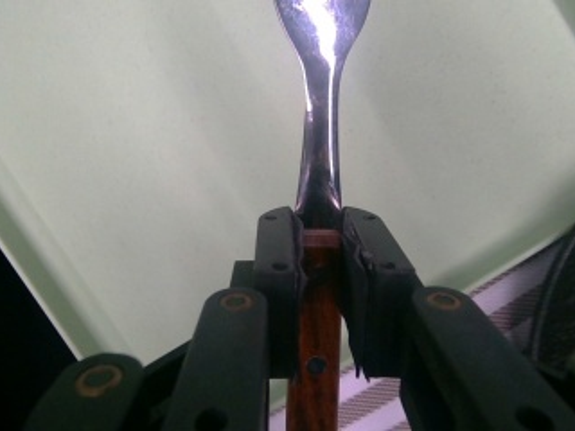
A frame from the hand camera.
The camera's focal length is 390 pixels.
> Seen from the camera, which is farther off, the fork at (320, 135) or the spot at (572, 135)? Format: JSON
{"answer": "spot at (572, 135)"}
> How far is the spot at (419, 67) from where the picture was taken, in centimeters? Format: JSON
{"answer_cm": 17.2}
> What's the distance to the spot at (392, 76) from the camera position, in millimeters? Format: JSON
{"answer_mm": 173}
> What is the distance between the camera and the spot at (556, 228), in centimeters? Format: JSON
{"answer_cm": 16.5}
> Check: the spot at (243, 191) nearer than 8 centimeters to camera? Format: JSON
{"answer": false}
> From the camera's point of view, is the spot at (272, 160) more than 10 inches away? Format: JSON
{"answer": false}
